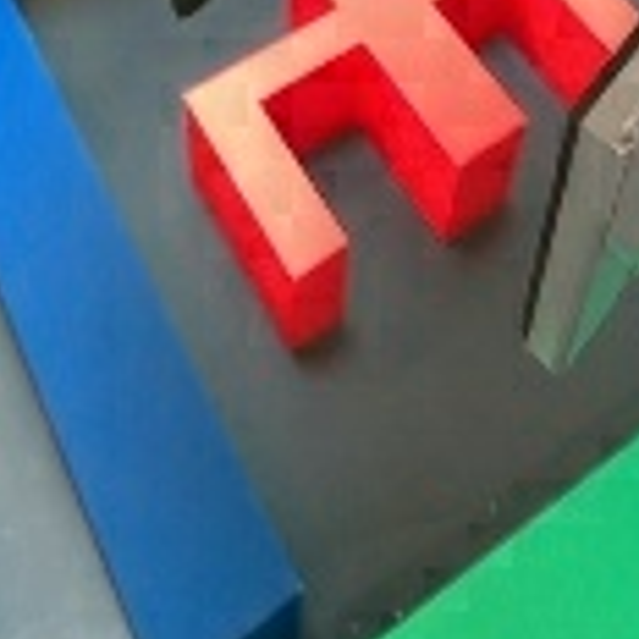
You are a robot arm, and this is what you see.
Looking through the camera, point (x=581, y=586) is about 209 mm away.
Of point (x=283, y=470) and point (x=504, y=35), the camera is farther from point (x=504, y=35).
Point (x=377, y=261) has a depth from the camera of 294 mm.
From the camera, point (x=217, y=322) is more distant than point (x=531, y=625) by 76 mm.
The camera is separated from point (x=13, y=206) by 250 mm.
